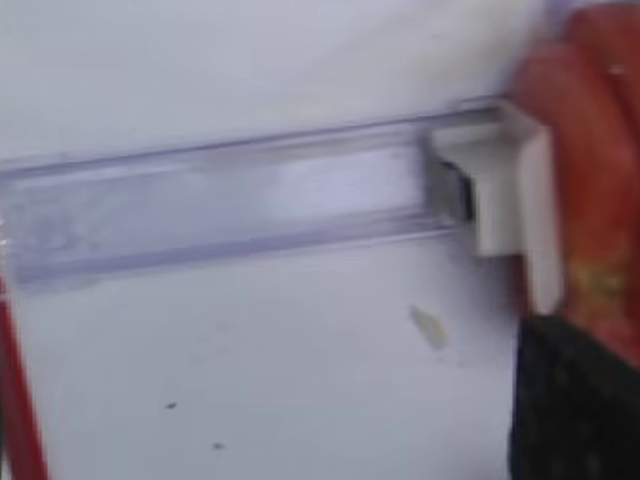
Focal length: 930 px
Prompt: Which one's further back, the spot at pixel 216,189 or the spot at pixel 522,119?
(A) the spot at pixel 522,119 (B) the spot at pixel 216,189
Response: B

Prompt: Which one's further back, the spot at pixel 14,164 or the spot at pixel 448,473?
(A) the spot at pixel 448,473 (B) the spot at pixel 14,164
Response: A

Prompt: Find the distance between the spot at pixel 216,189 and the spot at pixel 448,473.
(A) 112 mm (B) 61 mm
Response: A

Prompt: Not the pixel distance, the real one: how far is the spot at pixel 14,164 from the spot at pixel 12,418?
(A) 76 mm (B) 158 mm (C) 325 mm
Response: A

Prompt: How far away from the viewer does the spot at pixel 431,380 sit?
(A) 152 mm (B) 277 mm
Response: B

